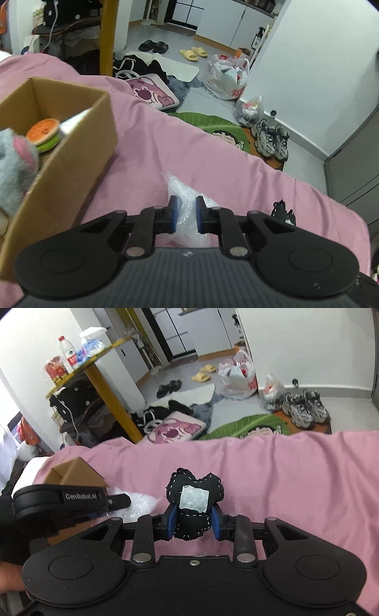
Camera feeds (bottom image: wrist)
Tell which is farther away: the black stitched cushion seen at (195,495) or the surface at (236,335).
That would be the surface at (236,335).

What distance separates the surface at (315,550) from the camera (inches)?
It's 2.0 inches away.

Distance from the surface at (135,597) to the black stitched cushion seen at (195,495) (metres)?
Approximately 0.094 metres.

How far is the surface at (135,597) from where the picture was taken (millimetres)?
Roughly 37 millimetres.

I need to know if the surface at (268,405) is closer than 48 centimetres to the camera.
No

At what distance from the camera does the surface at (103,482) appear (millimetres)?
That's 294 millimetres.

